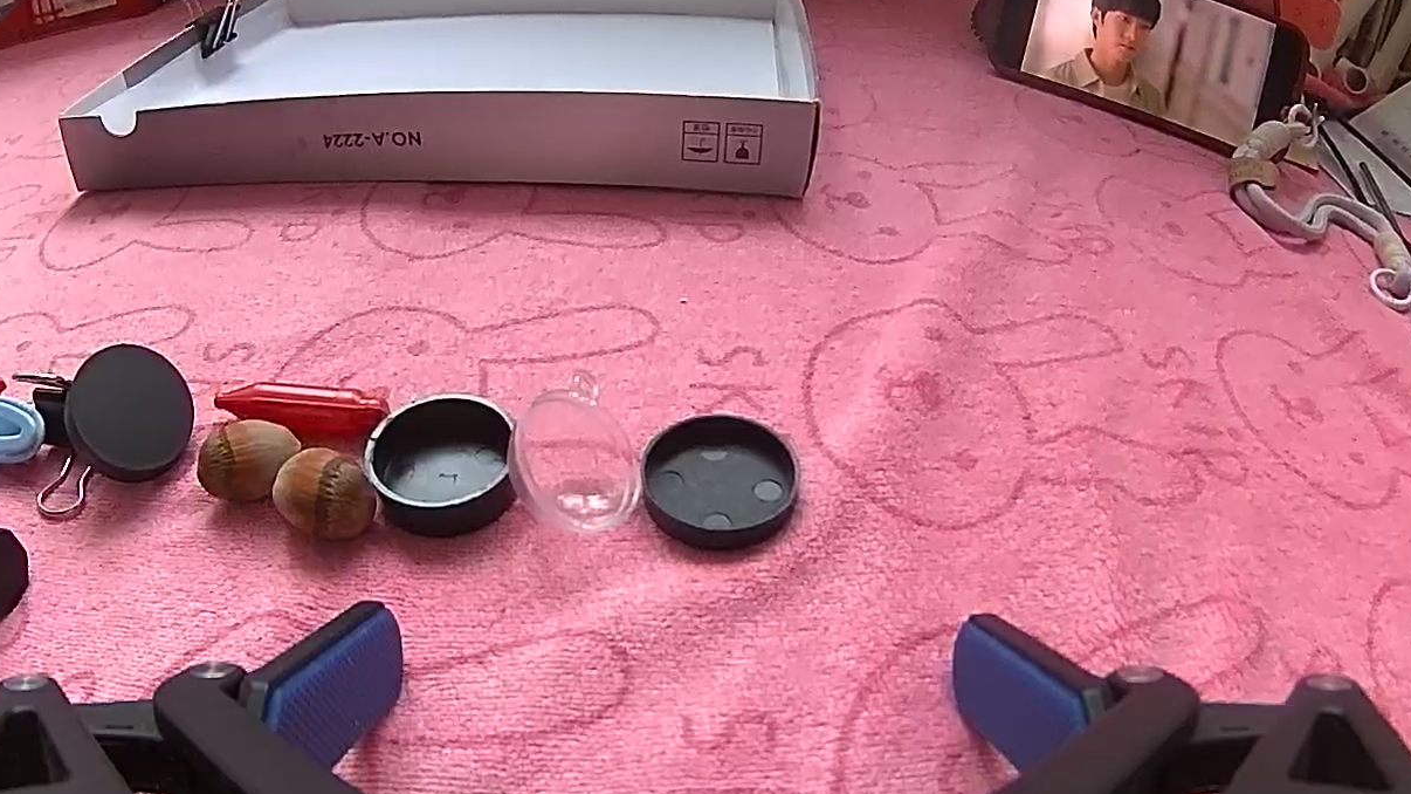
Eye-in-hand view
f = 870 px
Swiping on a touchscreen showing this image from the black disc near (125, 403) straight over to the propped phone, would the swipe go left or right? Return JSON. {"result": "right"}
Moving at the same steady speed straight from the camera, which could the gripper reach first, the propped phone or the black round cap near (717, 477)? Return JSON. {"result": "the black round cap"}
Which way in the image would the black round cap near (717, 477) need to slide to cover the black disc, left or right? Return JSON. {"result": "left"}
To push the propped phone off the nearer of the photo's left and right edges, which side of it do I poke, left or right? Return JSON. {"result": "left"}
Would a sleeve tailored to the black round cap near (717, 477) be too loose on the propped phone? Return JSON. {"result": "no"}
